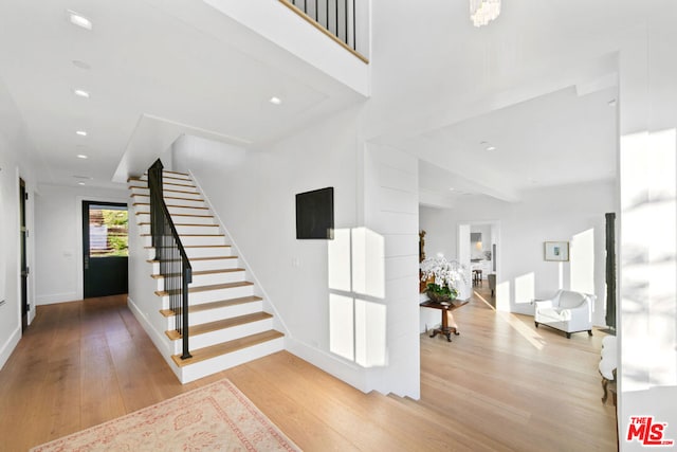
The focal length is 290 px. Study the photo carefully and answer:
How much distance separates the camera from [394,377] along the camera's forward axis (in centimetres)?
298

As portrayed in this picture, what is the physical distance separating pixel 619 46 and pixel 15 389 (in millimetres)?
5099

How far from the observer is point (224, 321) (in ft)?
12.0

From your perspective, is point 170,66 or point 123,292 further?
point 123,292

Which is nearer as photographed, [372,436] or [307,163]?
[372,436]

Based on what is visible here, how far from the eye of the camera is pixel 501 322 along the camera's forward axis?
6.50m

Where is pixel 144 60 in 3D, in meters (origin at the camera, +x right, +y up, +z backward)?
(-1.37, 1.16, -2.04)

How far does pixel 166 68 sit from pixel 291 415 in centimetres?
281

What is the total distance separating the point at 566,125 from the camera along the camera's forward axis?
3139 mm

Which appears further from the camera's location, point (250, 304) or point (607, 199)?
point (607, 199)

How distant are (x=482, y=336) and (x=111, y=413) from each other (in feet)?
18.6

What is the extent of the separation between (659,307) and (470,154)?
128 inches

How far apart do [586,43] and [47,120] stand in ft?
14.8

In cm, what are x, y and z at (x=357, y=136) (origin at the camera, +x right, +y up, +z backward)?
(18, 85, -276)

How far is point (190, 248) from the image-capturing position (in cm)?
455

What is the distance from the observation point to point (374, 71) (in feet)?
8.53

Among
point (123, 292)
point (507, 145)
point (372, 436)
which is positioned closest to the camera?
point (372, 436)

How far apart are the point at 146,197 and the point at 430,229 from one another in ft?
24.1

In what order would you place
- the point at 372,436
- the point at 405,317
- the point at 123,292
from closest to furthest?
the point at 372,436 → the point at 405,317 → the point at 123,292

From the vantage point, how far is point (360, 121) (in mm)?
2738

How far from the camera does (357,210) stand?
276 cm

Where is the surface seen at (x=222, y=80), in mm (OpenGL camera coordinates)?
(-923, 1154, -2316)

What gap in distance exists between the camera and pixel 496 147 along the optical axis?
156 inches
